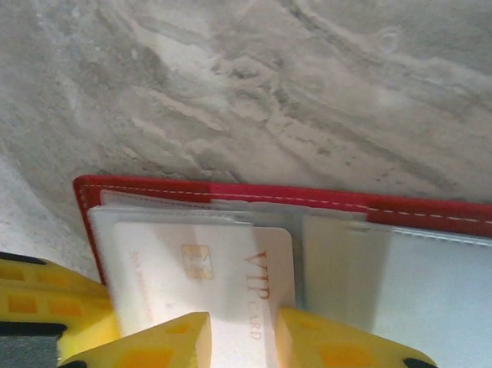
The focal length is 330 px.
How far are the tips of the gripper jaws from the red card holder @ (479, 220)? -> about 63 mm
